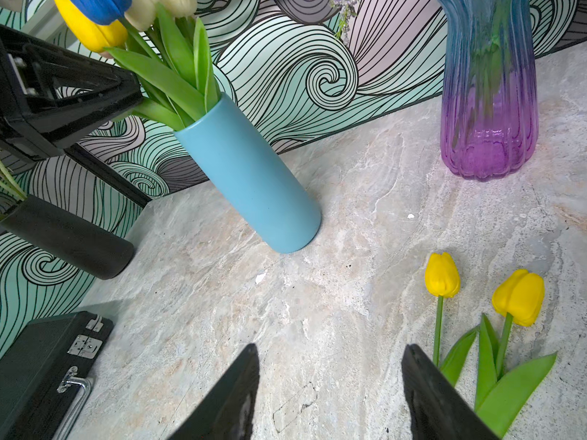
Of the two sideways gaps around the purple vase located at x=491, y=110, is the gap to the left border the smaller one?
No.
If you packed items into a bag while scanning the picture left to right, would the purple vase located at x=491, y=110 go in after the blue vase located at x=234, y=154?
Yes.
